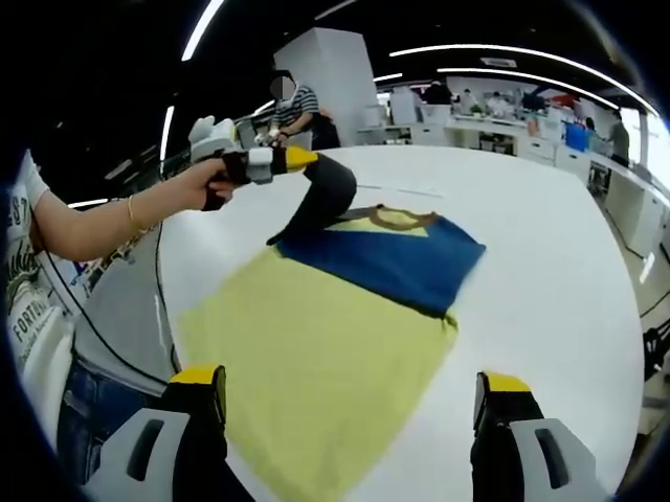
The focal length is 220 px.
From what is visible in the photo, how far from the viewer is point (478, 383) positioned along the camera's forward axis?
3.54 inches

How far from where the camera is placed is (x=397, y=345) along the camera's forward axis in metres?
0.21

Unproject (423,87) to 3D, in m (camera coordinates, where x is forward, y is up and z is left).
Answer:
(3.509, 4.048, -1.725)

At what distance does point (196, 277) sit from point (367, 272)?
376 millimetres

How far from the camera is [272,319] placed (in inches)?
10.61

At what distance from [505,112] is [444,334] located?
6.15 metres

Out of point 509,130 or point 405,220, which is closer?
point 405,220

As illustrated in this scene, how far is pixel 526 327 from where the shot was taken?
0.17m

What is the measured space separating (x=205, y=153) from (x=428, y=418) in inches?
15.32

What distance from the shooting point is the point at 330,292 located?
28.7cm

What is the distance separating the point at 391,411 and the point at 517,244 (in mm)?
306

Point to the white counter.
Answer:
(544,261)

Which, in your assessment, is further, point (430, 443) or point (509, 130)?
point (509, 130)

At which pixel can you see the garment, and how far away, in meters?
[335, 324], 0.245 meters

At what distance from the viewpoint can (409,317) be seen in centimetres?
23.0

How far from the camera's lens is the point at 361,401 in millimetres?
169

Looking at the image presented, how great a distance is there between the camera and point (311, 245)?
382 mm

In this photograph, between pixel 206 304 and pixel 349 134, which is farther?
pixel 349 134

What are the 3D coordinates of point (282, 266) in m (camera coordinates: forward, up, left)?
(0.359, 0.003, 0.107)
